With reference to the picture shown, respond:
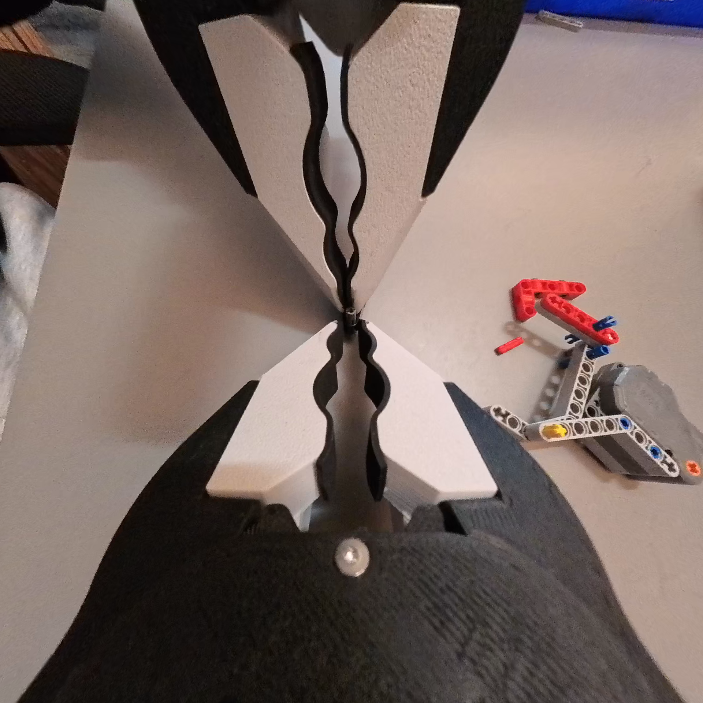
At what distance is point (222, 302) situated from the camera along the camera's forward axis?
0.530 feet

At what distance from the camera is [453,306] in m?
0.170

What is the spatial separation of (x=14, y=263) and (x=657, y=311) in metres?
0.425

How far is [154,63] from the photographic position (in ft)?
0.699

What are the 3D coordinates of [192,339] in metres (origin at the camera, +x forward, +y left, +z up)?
(0.154, 0.083, 0.006)

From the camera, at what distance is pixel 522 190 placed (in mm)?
200

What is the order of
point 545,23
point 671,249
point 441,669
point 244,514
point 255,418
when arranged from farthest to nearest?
point 545,23 > point 671,249 > point 255,418 > point 244,514 > point 441,669

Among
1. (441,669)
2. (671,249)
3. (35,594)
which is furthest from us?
(671,249)

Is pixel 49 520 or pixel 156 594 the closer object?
pixel 156 594

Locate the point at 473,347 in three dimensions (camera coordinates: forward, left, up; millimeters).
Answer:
(163, -68, 2)

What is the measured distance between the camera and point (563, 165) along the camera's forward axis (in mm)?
210

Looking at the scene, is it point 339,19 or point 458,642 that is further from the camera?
point 339,19

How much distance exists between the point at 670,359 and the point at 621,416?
0.081 m

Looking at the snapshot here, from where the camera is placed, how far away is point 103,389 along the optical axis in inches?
5.64

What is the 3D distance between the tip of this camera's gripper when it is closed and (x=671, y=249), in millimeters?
220

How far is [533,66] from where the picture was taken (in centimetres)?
24.1

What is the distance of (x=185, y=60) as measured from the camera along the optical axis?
78mm

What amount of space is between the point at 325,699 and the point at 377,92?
119mm

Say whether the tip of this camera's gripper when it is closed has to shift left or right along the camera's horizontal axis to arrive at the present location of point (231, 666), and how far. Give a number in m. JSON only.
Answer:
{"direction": "left", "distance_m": 0.016}

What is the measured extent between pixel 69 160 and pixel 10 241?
0.092 meters

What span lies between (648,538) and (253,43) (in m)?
0.242

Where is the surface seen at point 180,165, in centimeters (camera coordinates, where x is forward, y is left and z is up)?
(18.8, 10.9, 11.8)

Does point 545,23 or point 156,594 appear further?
point 545,23

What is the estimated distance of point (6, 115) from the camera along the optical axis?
23.1 centimetres

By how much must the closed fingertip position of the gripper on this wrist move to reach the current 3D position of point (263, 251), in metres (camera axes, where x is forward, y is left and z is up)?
(0.020, 0.052, 0.044)

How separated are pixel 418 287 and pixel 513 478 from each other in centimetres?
12.5

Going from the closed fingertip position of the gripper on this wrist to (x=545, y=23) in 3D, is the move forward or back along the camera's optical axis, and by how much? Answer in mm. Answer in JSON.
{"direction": "forward", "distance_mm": 108}
